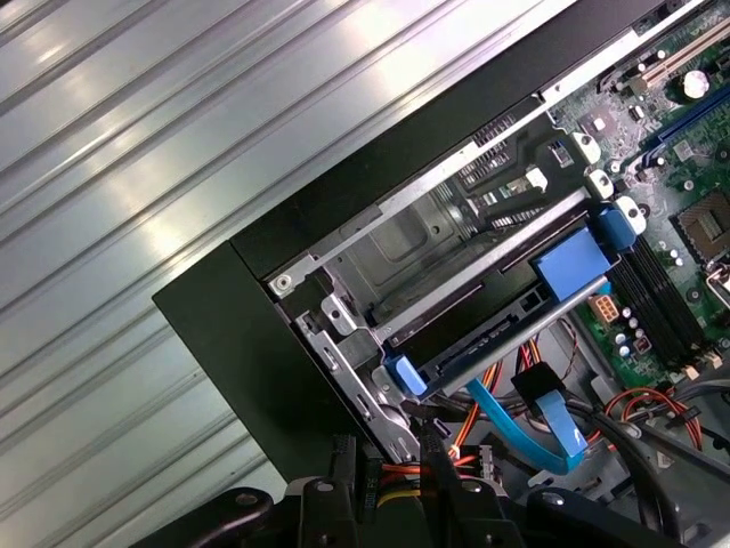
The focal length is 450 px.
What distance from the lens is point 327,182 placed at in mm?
162

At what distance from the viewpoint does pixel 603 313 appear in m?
0.322

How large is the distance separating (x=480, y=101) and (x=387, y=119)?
7.21 inches

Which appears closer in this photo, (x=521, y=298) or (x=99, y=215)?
(x=521, y=298)

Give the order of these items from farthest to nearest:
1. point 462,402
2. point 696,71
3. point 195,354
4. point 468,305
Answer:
point 696,71 → point 462,402 → point 468,305 → point 195,354

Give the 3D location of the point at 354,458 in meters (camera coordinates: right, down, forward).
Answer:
(-0.003, 0.052, 0.131)

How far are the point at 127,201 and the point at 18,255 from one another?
89 mm

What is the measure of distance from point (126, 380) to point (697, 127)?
0.465 metres

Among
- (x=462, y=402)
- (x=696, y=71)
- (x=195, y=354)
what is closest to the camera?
(x=195, y=354)

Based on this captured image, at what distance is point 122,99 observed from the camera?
32.8 centimetres

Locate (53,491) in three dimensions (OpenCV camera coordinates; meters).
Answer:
(-0.234, 0.158, 0.334)

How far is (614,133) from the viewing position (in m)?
0.327

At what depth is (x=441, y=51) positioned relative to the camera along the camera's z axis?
1.109 ft

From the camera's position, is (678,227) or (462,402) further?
(678,227)

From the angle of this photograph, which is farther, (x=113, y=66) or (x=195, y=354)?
(x=113, y=66)

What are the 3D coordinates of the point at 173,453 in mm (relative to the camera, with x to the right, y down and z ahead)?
(-144, 131, 337)

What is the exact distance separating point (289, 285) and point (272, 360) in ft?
0.092

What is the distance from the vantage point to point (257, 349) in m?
0.164

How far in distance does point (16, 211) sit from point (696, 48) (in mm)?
504

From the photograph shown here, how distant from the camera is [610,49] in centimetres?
17.2

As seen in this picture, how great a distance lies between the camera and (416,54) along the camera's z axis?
1.106ft

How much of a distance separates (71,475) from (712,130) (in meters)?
0.543

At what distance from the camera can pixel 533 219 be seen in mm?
189
